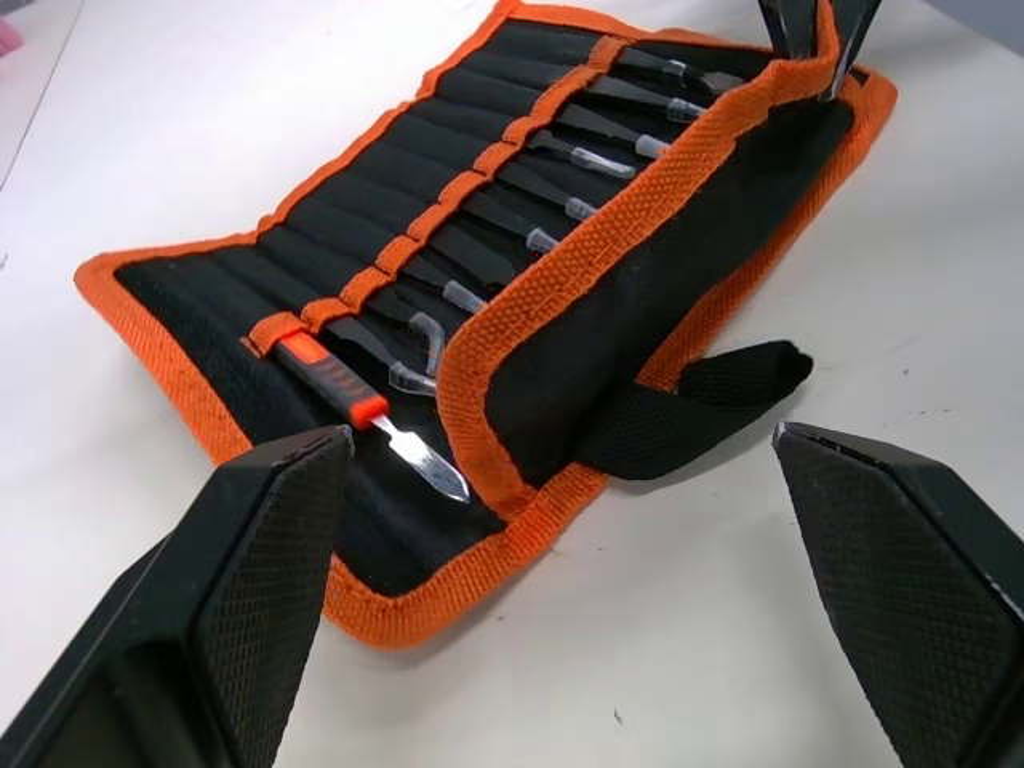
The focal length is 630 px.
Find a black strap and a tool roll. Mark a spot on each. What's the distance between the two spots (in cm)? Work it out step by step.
Black strap: at (645, 432), depth: about 13.2 cm
Tool roll: at (660, 164), depth: about 12.3 cm
Offset across the image: about 5.3 cm
Depth offset = 13.2 - 12.3 = 0.9 cm
Total distance = sqrt(offset across the image^2 + depth offset^2) = sqrt(5.3^2 + 0.9^2) = 5.4 cm
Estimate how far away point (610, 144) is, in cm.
19.1
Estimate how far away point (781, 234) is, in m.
0.161
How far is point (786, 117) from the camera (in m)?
0.151
